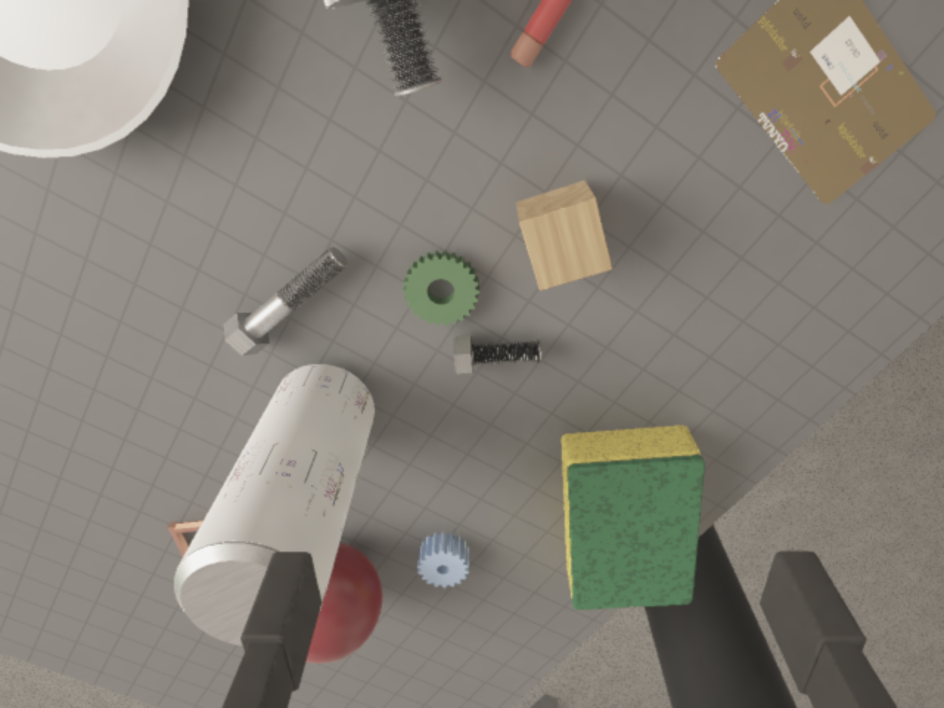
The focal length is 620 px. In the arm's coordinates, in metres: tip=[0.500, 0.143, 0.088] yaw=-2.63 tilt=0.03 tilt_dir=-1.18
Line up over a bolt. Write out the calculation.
Bolt: pixel (491, 353)
Spot straight below the gripper: (509, 279)
Offset right in the picture ≈ -0.009 m
Offset up in the picture ≈ -0.034 m
Picture right, in the arm's axes = (cos(yaw), sin(yaw)) = (cos(-2.63), sin(-2.63)) = (-0.872, -0.490)
Picture up, in the arm's axes = (-sin(yaw), cos(yaw)) = (0.490, -0.872)
Move = offset right × picture right + offset up × picture up = -0.009 × (-0.872, -0.490) + (-0.034) × (0.490, -0.872) = (-0.009, 0.034) m
Target = tip + move = (0.500, 0.143) + (-0.009, 0.034) = (0.491, 0.177) m
Distance to move = √((-0.009)² + 0.034²) = 0.035 m
Lined up before moving (within 0.02 m)? 0.035 ≥ 0.02, so no
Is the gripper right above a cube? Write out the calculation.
Cube: pixel (564, 235)
Spot straight below the gripper: (509, 279)
Offset right in the picture ≈ 0.022 m
Offset up in the picture ≈ 0.033 m
Picture right, in the arm's axes = (cos(yaw), sin(yaw)) = (cos(-2.63), sin(-2.63)) = (-0.872, -0.490)
Picture up, in the arm's axes = (-sin(yaw), cos(yaw)) = (0.490, -0.872)
Move = offset right × picture right + offset up × picture up = 0.022 × (-0.872, -0.490) + 0.033 × (0.490, -0.872) = (-0.003, -0.040) m
Target = tip + move = (0.500, 0.143) + (-0.003, -0.040) = (0.497, 0.103) m
Distance to move = √((-0.003)² + (-0.040)²) = 0.040 m
Lined up (within 0.02 m)? 0.040 ≥ 0.02, so no
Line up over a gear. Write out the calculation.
Gear: pixel (446, 272)
Spot straight below the gripper: (509, 279)
Offset right in the picture ≈ -0.030 m
Offset up in the picture ≈ 0.008 m
Picture right, in the arm's axes = (cos(yaw), sin(yaw)) = (cos(-2.63), sin(-2.63)) = (-0.872, -0.490)
Picture up, in the arm's axes = (-sin(yaw), cos(yaw)) = (0.490, -0.872)
Move = offset right × picture right + offset up × picture up = -0.030 × (-0.872, -0.490) + 0.008 × (0.490, -0.872) = (0.030, 0.008) m
Target = tip + move = (0.500, 0.143) + (0.030, 0.008) = (0.530, 0.151) m
Distance to move = √(0.030² + 0.008²) = 0.031 m
Lined up before moving (within 0.02 m)? 0.031 ≥ 0.02, so no
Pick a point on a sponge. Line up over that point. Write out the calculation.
Sponge: pixel (632, 516)
Spot straight below the gripper: (509, 279)
Offset right in the picture ≈ 0.066 m
Offset up in the picture ≈ -0.124 m
Picture right, in the arm's axes = (cos(yaw), sin(yaw)) = (cos(-2.63), sin(-2.63)) = (-0.872, -0.490)
Picture up, in the arm's axes = (-sin(yaw), cos(yaw)) = (0.490, -0.872)
Move = offset right × picture right + offset up × picture up = 0.066 × (-0.872, -0.490) + (-0.124) × (0.490, -0.872) = (-0.118, 0.076) m
Target = tip + move = (0.500, 0.143) + (-0.118, 0.076) = (0.382, 0.219) m
Distance to move = √((-0.118)² + 0.076²) = 0.140 m
Lined up before moving (within 0.02 m)? 0.140 ≥ 0.02, so no
